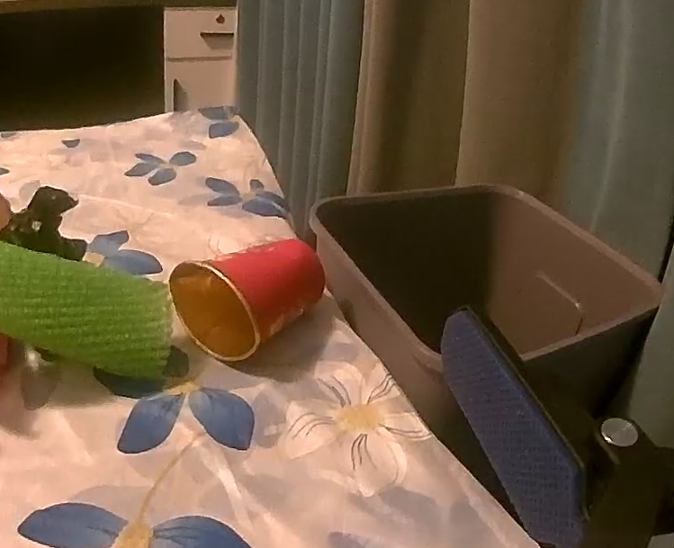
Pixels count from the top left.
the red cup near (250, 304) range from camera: 0.320 m
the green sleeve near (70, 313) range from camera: 0.286 m
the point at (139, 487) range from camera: 0.252 m
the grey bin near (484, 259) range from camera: 0.572 m
